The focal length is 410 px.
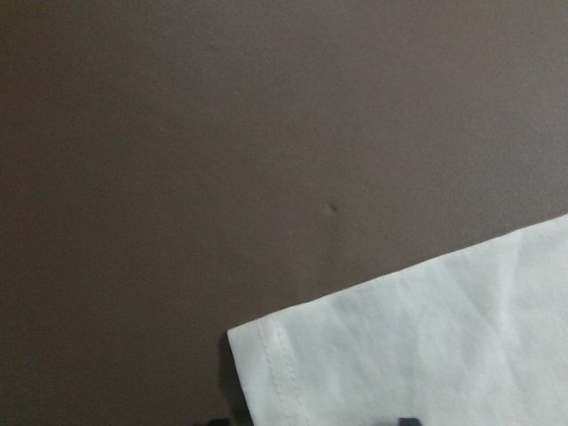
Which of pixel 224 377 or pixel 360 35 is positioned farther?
pixel 360 35

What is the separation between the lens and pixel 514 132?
0.586ft

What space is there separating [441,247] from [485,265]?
1.8 centimetres

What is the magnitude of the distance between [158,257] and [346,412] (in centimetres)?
9.1

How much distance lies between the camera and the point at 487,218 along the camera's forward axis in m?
0.169

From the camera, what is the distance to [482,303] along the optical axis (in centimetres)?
16.1

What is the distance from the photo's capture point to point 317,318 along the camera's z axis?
6.22 inches

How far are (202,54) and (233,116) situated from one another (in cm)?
3.3

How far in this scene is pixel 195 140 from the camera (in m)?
0.174

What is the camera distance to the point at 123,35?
18.4 cm

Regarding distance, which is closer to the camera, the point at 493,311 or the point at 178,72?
the point at 493,311

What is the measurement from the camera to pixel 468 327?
15.9 centimetres

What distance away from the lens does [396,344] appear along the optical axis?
0.513 feet

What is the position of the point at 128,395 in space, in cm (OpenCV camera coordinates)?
(-5.7, 6.5, 15.0)

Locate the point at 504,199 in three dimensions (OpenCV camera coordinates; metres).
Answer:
(0.091, -0.007, 0.171)

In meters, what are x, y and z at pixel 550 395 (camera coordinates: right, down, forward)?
(0.100, 0.068, 0.154)

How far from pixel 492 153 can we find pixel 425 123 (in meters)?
0.031

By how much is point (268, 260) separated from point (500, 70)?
135 millimetres

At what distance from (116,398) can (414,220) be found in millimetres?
132

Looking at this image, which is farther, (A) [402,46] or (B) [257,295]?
(A) [402,46]

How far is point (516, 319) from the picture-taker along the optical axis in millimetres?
160
